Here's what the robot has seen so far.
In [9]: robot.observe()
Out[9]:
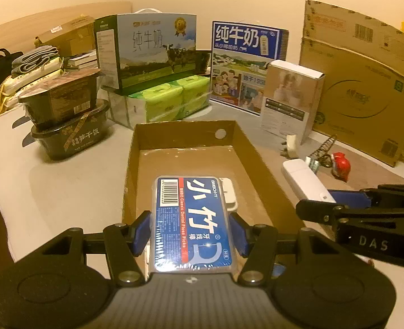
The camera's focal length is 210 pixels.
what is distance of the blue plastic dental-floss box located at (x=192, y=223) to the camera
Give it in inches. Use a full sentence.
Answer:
Relative to the camera, the blue plastic dental-floss box located at (x=192, y=223) sits at a depth of 5.1 in.
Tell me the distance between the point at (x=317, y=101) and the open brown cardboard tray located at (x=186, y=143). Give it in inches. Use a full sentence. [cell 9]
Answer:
Taking depth into account, the point at (x=317, y=101) and the open brown cardboard tray located at (x=186, y=143) are 14.7 in apart.
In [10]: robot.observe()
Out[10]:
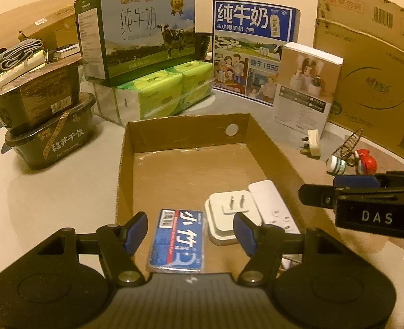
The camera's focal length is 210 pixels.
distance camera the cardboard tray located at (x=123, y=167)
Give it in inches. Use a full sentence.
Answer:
The camera is separated from the cardboard tray located at (x=123, y=167) by 9.9 in.
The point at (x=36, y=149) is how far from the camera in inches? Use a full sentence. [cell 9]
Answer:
Along the camera's viewing axis, the point at (x=36, y=149) is 16.9 in out.
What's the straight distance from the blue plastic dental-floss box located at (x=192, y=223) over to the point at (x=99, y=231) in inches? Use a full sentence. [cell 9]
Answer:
distance from the blue plastic dental-floss box located at (x=192, y=223) to the point at (x=99, y=231) is roughly 8.5 in
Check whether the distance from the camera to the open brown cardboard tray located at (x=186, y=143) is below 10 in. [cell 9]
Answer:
nope
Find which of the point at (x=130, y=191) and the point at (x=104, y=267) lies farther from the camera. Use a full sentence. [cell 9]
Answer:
Seen from the camera, of the point at (x=130, y=191) and the point at (x=104, y=267) the further one is the point at (x=130, y=191).
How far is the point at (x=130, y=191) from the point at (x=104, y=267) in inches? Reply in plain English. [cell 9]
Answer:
Straight-line distance, the point at (x=130, y=191) to the point at (x=104, y=267): 4.5 in.
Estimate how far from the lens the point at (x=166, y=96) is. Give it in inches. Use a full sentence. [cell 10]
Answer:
From the lens, the point at (x=166, y=96) is about 16.1 in away.
